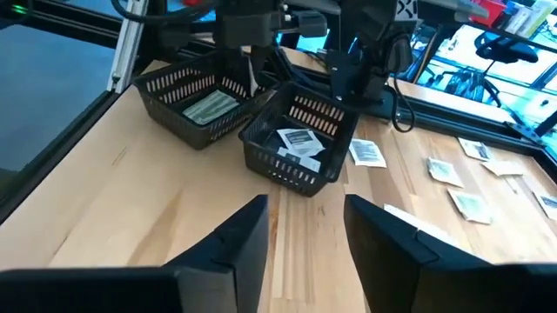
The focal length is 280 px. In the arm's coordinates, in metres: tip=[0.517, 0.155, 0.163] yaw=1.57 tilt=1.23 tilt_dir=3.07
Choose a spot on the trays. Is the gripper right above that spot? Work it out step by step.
Trays: at (193, 131)
Spot straight below the gripper: below the image
Gap right in the image ~ -0.092 m
Gap up in the image ~ 0.191 m
Image right, in the arm's axes = (cos(yaw), sin(yaw)) = (cos(1.57), sin(1.57)) = (0.001, 1.000)
Image up, in the arm's axes = (-sin(yaw), cos(yaw)) = (-1.000, 0.001)
Move = gap right * image right + gap up * image up = -0.092 * (0.001, 1.000) + 0.191 * (-1.000, 0.001) = (-0.191, -0.092) m
Target = tip + move = (0.517, 0.155) + (-0.191, -0.092) = (0.326, 0.063) m
Length of the move = sqrt((-0.191)**2 + (-0.092)**2) = 0.212 m
Lined up (within 0.02 m)? 0.212 >= 0.02, so no
